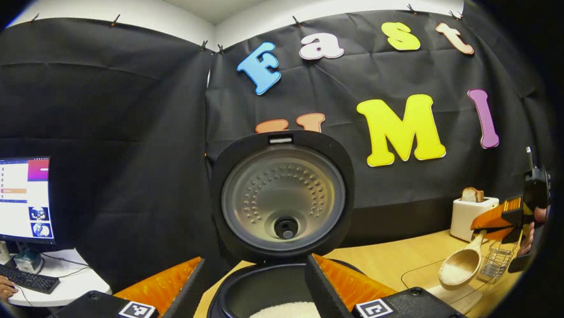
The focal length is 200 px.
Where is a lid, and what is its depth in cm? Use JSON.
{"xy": [283, 198], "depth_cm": 31.1}
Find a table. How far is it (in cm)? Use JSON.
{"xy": [401, 258], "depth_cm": 46.4}
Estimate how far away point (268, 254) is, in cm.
32.0
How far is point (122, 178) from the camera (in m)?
0.695
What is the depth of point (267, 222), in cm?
32.3
